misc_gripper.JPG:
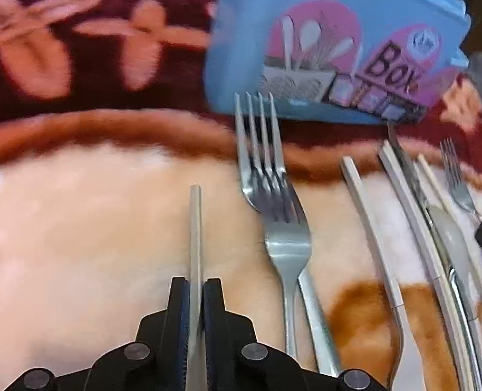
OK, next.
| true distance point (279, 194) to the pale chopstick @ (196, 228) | 43 millimeters. |
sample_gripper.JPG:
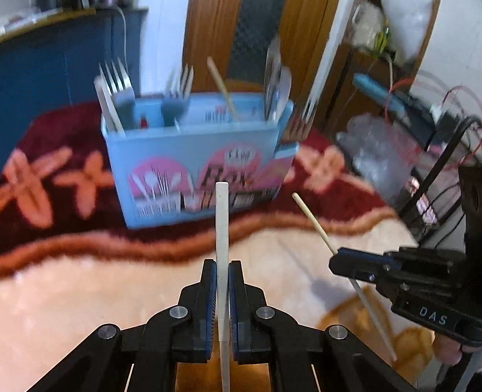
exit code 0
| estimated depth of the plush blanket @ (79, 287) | 152 millimeters. |
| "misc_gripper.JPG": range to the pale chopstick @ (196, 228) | 139 millimeters. |
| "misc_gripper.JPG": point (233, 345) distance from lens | 80 millimeters. |
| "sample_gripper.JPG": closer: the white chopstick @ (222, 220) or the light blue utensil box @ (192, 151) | The white chopstick. |
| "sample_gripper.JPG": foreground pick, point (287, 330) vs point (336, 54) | Point (287, 330). |
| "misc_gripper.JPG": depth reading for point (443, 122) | 258 millimeters. |
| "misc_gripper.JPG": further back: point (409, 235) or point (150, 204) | Point (409, 235). |
